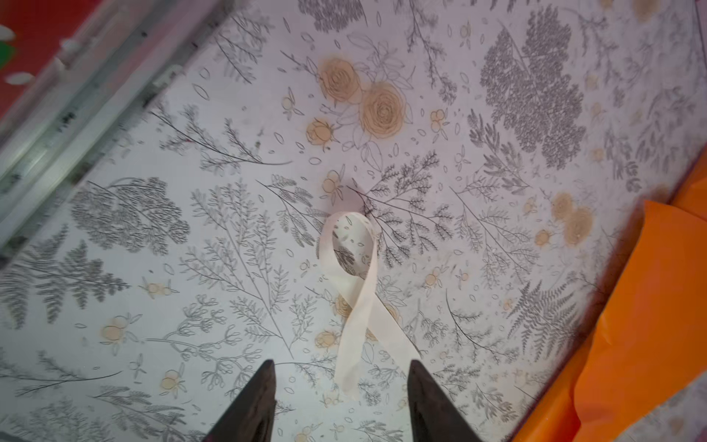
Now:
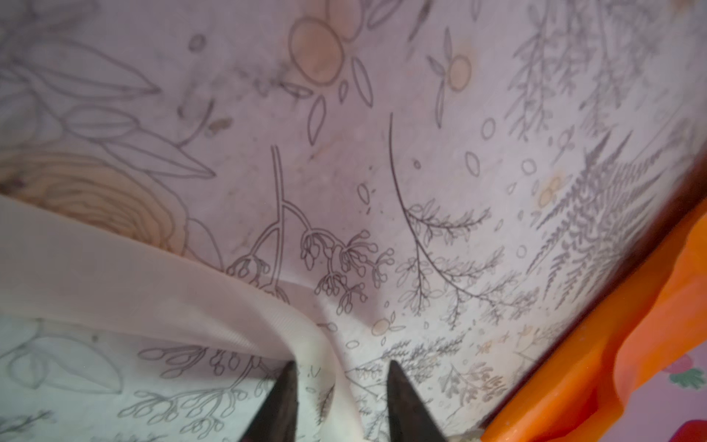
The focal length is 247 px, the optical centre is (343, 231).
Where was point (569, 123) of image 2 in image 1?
[508, 281]
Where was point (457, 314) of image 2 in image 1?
[475, 355]
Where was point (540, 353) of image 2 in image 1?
[535, 393]
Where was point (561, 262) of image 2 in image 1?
[527, 334]
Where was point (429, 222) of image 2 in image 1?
[459, 316]
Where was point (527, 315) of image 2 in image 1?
[515, 362]
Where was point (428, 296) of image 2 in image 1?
[461, 344]
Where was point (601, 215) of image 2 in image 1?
[542, 312]
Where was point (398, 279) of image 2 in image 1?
[449, 336]
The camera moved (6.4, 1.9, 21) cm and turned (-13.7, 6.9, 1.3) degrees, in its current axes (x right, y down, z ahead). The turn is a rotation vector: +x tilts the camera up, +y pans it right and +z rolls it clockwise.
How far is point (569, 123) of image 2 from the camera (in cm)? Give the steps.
Same point in image 1: (508, 281)
Lens distortion: small
Without the rotation = (508, 281) rotated by (13.7, -6.9, -1.3) degrees = (466, 217)
Disparity in x = 466 − 569 = -103 px
Pixels from centre = 466 − 343 = 123 px
Depth = (focal length × move right − pixels from centre × move ahead) ÷ disparity = (247 × 6.4 − 123 × 21) ÷ (-103) = (1580.8 − 2583) ÷ (-103) = -1002.2 ÷ (-103) = 9.7 cm
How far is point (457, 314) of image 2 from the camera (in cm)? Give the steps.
Same point in image 1: (475, 355)
Lens distortion: small, but non-square pixels can throw off triangulation
Depth by eye ≈ 12.7 cm
